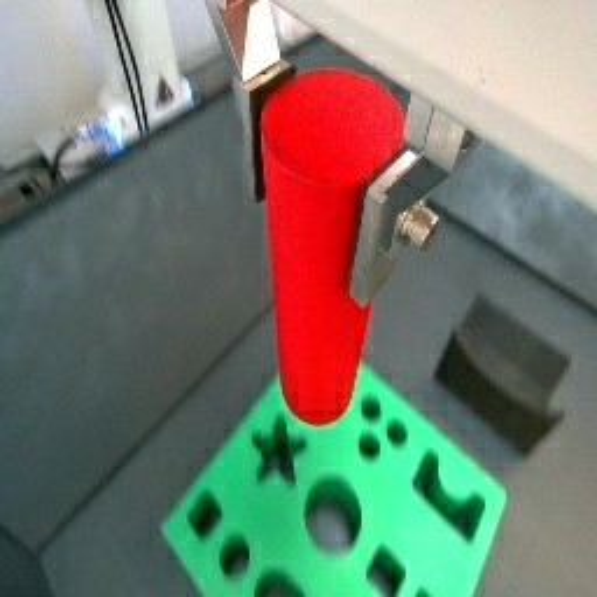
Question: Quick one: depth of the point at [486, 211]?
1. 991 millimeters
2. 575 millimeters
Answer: 2

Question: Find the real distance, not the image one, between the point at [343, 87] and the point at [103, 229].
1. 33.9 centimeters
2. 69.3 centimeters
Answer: 1

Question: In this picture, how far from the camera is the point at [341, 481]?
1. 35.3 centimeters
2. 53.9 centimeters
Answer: 1

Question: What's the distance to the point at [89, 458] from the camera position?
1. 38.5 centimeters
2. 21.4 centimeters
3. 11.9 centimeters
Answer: 1

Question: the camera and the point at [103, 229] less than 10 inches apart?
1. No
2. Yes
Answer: 1

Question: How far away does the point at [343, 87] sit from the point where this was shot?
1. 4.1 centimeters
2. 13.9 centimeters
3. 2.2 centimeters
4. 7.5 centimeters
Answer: 2

